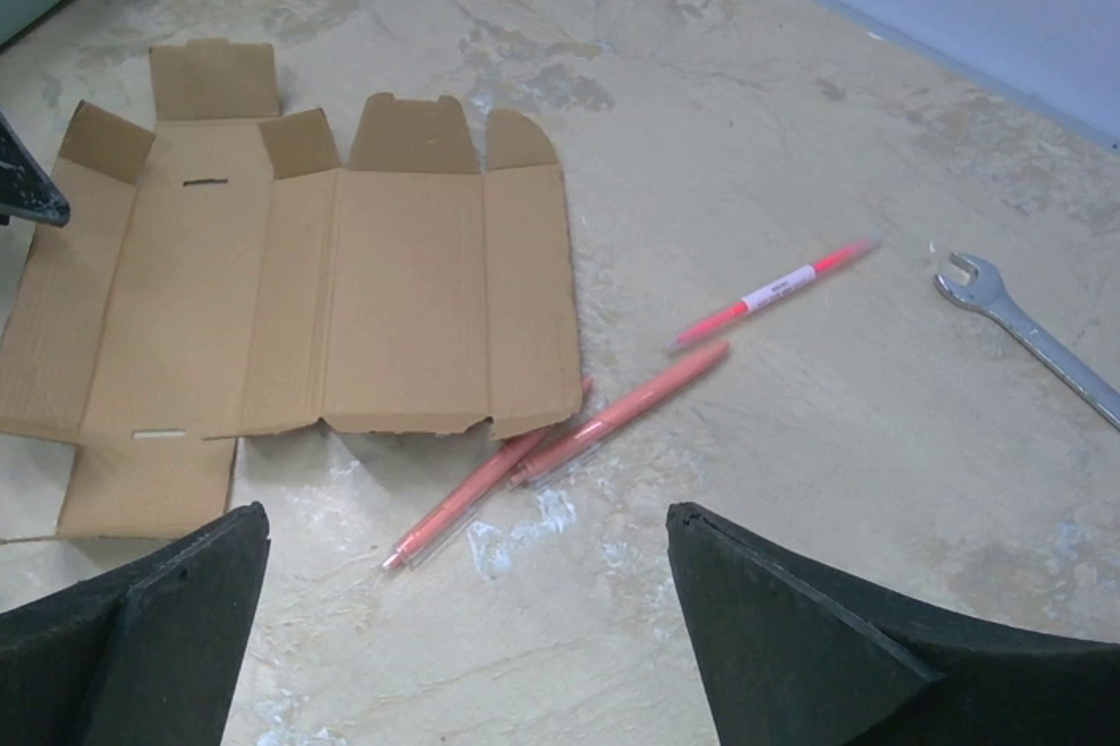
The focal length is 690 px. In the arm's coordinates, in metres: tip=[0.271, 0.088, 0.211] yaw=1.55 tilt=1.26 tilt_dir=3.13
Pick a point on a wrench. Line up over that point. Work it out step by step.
Wrench: pixel (979, 295)
Going straight down, the gripper lands at: (490, 610)
Offset right in the picture ≈ 0.282 m
Offset up in the picture ≈ 0.167 m
Picture right, in the arm's axes = (cos(yaw), sin(yaw)) = (cos(1.55), sin(1.55)) = (0.021, 1.000)
Picture up, in the arm's axes = (-sin(yaw), cos(yaw)) = (-1.000, 0.021)
Move = offset right × picture right + offset up × picture up = 0.282 × (0.021, 1.000) + 0.167 × (-1.000, 0.021) = (-0.161, 0.286) m
New position = tip + move = (0.271, 0.088) + (-0.161, 0.286) = (0.110, 0.374) m
Length of the move = √((-0.161)² + 0.286²) = 0.328 m
Lined up before the move (within 0.02 m)? 0.328 ≥ 0.02, so no
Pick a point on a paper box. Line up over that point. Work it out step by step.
Paper box: pixel (270, 290)
Going straight down, the gripper lands at: (490, 610)
Offset right in the picture ≈ -0.130 m
Offset up in the picture ≈ 0.185 m
Picture right, in the arm's axes = (cos(yaw), sin(yaw)) = (cos(1.55), sin(1.55)) = (0.021, 1.000)
Picture up, in the arm's axes = (-sin(yaw), cos(yaw)) = (-1.000, 0.021)
Move = offset right × picture right + offset up × picture up = -0.130 × (0.021, 1.000) + 0.185 × (-1.000, 0.021) = (-0.188, -0.126) m
New position = tip + move = (0.271, 0.088) + (-0.188, -0.126) = (0.083, -0.038) m
Length of the move = √((-0.188)² + (-0.126)²) = 0.226 m
Lined up before the move (within 0.02 m)? 0.226 ≥ 0.02, so no
